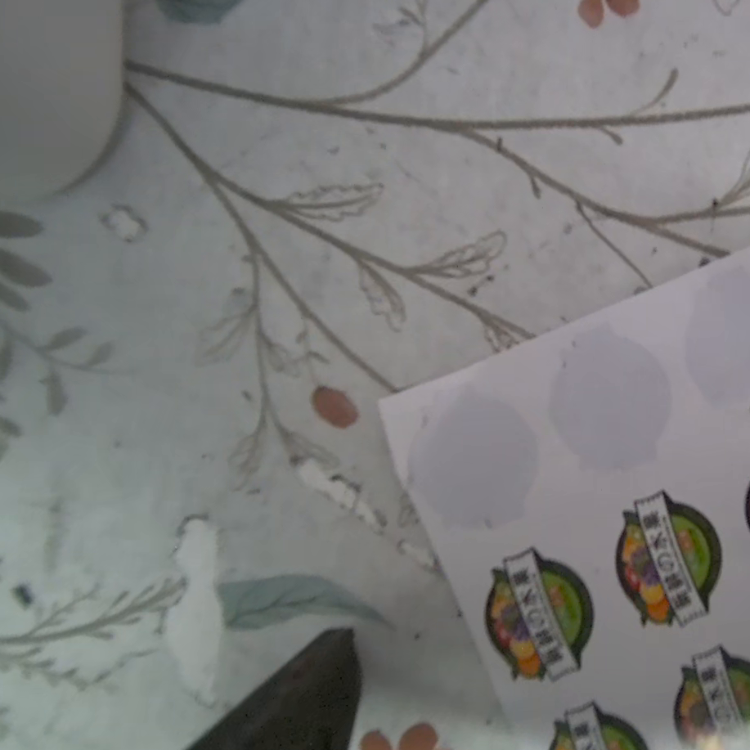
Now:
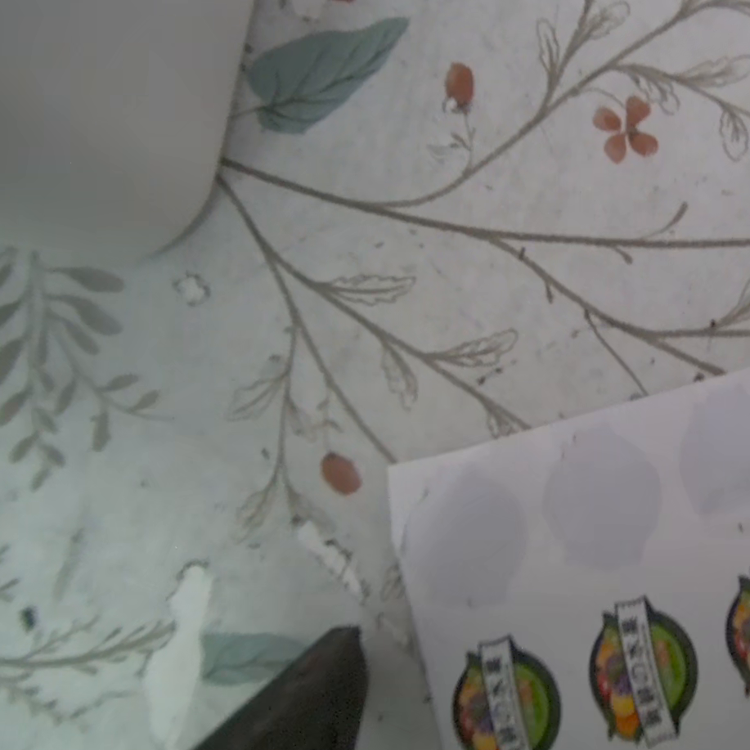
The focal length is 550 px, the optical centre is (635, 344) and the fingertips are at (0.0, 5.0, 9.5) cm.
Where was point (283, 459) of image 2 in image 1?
[268, 399]
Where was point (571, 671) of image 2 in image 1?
[598, 570]
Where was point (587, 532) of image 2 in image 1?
[599, 436]
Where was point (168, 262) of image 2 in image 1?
[88, 195]
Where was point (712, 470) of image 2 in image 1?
[720, 358]
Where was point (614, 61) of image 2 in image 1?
out of view
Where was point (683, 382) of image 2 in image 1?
[687, 269]
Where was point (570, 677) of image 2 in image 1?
[598, 576]
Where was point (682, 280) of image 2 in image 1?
[679, 157]
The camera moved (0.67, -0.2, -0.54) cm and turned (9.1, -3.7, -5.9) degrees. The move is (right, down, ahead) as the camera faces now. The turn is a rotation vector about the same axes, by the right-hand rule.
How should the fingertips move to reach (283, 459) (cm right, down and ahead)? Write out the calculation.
Match in image 1: (268, 399)
Lens distortion: small
With the camera's turn undone = (268, 399) rotated by (-9.1, 3.7, 5.9) degrees = (302, 449)
Parallax in x = 302 - 283 = 19 px
Pixels from centre = 302 - 635 = -333 px
Depth = (focal length * move right - pixels from centre * move ahead) / parallax = (550 * 0.67 - (-333) * (-0.54)) / 19 = (368.5 - 179.82) / 19 = 188.68 / 19 = 9.9 cm
Right of the camera ~ -6.3 cm
Down from the camera ~ 1.9 cm
From the fingertips = (right, down, depth) - fingertips = (-6.3, 1.9, 9.9) - (0.0, 5.0, 9.5) = (-6.3, -3.1, 0.4) cm
Between the fingers? no
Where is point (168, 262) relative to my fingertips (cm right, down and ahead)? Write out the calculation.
Match in image 1: (88, 195)
Lens distortion: small, but non-square pixels can throw off triangulation
Estimated depth ~ 9.9 cm
Right of the camera = (x - centre x) * depth / focal length = (168 - 635) * 9.9 / 550 = -8.4 cm
Down from the camera = (y - centre y) * depth / focal length = (262 - 344) * 9.9 / 550 = -1.5 cm
From the fingertips = (right, down, depth) - fingertips = (-8.4, -1.5, 9.9) - (0.0, 5.0, 9.5) = (-8.4, -6.5, 0.4) cm
Between the fingers? no
